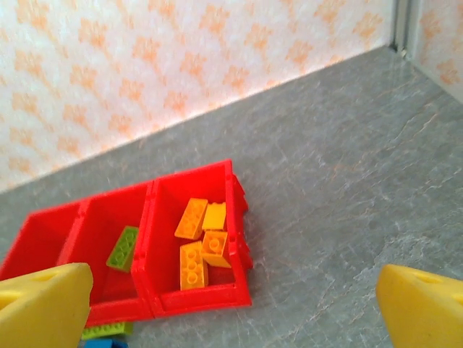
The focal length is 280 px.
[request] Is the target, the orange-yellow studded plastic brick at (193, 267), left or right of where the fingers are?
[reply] left
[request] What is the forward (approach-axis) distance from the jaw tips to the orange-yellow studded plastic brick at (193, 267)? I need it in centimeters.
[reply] 21.1 cm
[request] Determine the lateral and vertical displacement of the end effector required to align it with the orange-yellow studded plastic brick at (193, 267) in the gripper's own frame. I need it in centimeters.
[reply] left: 5.5 cm and down: 20.4 cm
